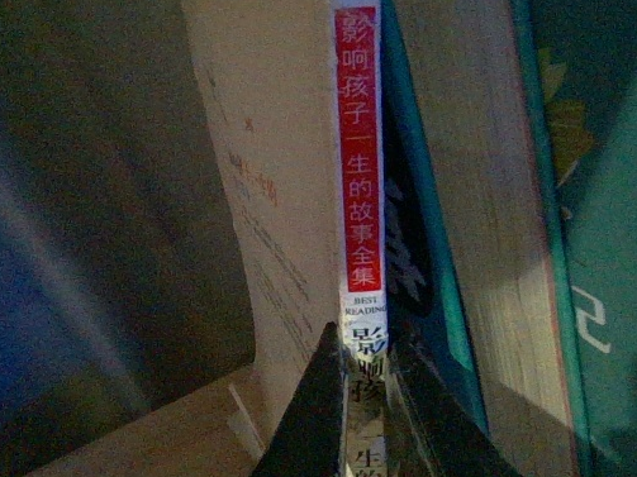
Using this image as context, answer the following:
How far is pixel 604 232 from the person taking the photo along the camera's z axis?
94mm

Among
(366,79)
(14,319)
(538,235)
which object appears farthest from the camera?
(14,319)

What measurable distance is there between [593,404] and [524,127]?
2.69 inches

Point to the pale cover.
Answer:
[274, 179]

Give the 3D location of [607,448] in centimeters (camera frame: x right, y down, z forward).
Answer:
(6.8, 5.0, 11.9)

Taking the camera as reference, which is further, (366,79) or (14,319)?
(14,319)

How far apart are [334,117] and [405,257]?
5.3 cm

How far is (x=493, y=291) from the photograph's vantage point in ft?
0.371

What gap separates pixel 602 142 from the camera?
0.280 ft

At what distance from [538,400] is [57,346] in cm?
39.2

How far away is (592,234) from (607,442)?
0.055m

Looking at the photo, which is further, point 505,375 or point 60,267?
point 60,267

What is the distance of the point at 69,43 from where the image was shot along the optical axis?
346mm

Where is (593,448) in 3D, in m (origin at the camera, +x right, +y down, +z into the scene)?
(0.067, 0.052, 0.123)

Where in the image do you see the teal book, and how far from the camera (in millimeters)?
(635, 243), 88 millimeters

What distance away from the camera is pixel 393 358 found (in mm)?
89

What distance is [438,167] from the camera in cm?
10.5

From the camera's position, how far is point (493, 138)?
3.87 inches

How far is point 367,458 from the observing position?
0.098m
